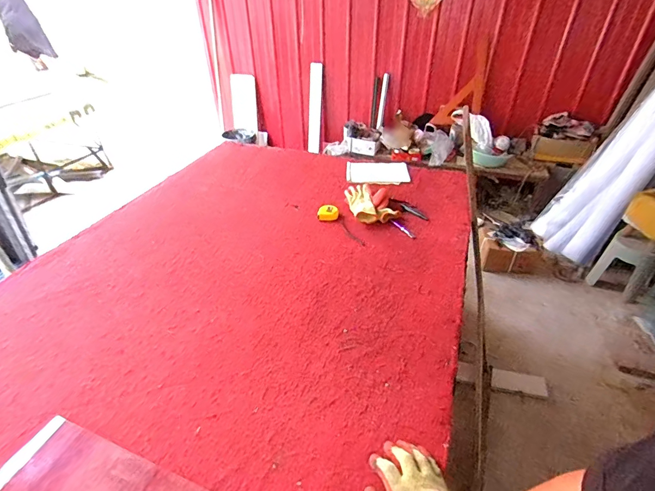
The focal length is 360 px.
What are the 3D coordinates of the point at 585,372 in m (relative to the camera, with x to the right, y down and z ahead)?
(1.288, 0.632, 1.735)

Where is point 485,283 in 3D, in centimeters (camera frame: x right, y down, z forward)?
(99.1, 24.1, 221.5)

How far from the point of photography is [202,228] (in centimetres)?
120.6

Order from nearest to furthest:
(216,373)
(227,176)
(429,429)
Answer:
(429,429)
(216,373)
(227,176)

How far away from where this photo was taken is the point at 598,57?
208.1cm

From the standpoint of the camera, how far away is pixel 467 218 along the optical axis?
1.253 metres

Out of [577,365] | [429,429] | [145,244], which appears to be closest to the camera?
[429,429]

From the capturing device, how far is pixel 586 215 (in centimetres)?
238.9

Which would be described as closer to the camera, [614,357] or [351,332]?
[351,332]

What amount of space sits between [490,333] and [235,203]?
1.438 meters

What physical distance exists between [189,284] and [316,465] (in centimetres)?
59.1

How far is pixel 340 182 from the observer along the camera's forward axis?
1440 mm

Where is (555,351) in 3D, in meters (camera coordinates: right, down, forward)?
(1.188, 0.552, 1.819)

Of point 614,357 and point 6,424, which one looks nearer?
point 6,424

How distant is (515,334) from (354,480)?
1623mm

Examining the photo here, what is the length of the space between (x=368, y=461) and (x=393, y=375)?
0.184 m

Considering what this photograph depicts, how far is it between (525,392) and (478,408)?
26.3 cm

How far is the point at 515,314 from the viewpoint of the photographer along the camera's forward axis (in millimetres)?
2008

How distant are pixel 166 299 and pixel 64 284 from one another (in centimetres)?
32.3

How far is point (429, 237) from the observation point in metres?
1.182

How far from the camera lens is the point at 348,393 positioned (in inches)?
28.40

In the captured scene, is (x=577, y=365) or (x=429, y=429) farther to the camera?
(x=577, y=365)

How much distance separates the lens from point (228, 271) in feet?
3.415
